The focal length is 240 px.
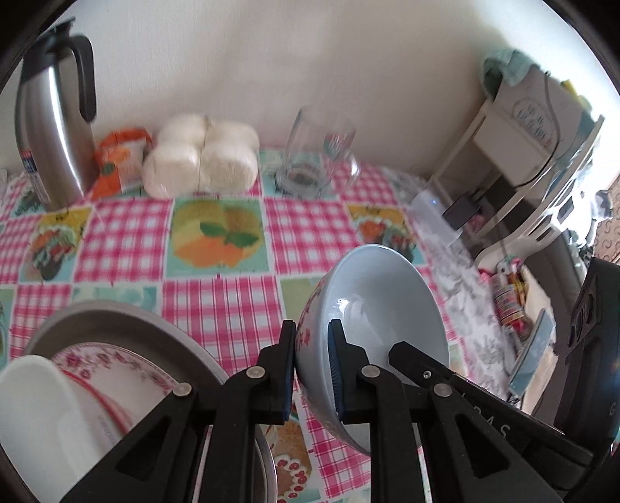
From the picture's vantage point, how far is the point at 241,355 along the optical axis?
8.01 inches

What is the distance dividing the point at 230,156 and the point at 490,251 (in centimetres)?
48.6

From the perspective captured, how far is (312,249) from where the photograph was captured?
0.949 feet

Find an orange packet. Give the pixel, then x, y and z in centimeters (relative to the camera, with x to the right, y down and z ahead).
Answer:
(120, 163), at (-24.9, -13.6, 21.8)

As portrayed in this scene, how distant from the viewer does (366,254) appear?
0.447 ft

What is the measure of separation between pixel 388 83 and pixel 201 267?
17.78 inches

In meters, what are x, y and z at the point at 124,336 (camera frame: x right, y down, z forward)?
(-0.132, 0.051, 0.127)

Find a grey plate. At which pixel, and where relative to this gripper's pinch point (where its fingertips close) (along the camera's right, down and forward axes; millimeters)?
[128,321], offset (-130, 5, 1)

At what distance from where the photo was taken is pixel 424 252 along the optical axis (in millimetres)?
364

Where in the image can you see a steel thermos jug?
(50,128)

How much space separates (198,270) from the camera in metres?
0.231

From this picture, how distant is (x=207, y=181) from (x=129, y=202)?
0.115 m

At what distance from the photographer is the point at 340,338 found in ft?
0.330

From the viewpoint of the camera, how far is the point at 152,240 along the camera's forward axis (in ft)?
0.746

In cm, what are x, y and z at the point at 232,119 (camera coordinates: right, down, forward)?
(-13.8, -26.3, 35.4)

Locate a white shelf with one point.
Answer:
[519,155]

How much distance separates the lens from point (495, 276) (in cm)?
41.7

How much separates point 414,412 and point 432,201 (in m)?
0.443

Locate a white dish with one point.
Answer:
(35, 402)

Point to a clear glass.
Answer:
[314,155]

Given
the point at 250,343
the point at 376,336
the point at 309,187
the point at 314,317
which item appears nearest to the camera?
the point at 314,317

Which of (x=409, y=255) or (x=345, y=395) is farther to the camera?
(x=409, y=255)

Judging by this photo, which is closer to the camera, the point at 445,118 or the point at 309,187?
the point at 309,187
